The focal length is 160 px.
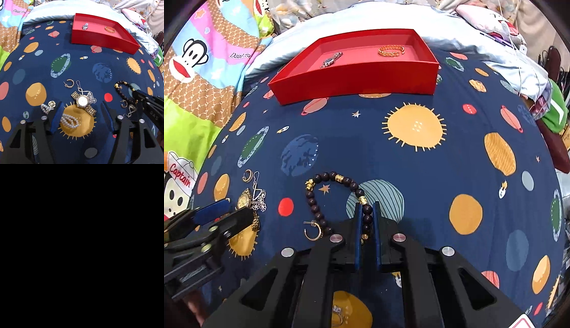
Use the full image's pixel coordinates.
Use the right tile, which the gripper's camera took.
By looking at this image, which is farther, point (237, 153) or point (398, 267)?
point (237, 153)

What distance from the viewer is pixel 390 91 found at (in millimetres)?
187

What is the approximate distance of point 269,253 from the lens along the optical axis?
0.116 m

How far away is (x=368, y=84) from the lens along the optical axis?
0.181m

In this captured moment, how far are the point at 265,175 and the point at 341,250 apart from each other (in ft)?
0.467

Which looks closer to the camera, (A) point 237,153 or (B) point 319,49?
(A) point 237,153

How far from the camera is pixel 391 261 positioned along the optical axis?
0.220ft

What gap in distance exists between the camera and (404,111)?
6.75 inches

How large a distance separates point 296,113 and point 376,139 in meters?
0.130

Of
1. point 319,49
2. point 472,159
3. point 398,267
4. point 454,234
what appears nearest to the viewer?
point 398,267

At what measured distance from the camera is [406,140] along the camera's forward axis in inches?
6.02

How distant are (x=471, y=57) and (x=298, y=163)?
46.4 cm

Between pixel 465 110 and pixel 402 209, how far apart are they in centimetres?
15.4

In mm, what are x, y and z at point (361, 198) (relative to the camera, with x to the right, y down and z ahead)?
(-5, 24, 130)

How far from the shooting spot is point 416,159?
142 millimetres

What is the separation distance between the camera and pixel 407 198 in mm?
127

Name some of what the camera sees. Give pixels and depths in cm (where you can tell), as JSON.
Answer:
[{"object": "dark bead bracelet", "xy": [321, 199]}, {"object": "red tray", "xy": [357, 83], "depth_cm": 18.1}, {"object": "small ring", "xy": [337, 312]}, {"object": "gold bracelet", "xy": [390, 51]}, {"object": "silver watch", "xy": [331, 60], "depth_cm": 26.5}]

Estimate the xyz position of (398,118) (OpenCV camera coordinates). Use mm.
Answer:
(34, -57, 167)
